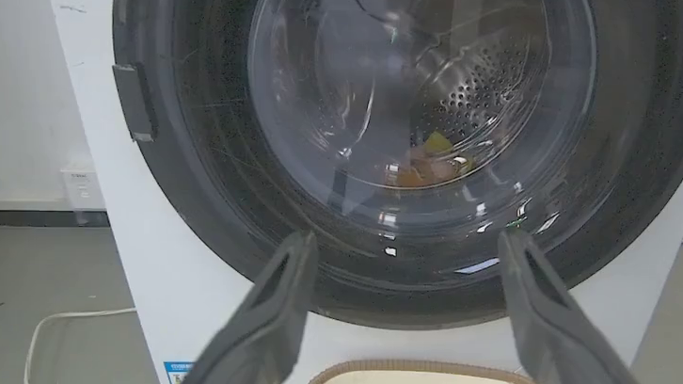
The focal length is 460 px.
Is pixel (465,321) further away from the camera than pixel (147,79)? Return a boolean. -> True
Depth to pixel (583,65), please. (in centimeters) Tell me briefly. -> 40.2 centimeters from the camera.
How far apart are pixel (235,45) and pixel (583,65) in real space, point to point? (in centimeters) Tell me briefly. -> Looks like 31.4 centimeters.
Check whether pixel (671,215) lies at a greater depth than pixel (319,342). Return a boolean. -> False
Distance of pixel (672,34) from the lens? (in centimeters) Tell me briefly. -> Close to 33.7 centimeters.
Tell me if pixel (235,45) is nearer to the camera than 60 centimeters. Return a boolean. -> True
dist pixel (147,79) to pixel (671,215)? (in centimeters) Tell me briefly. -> approx 52.3 centimeters
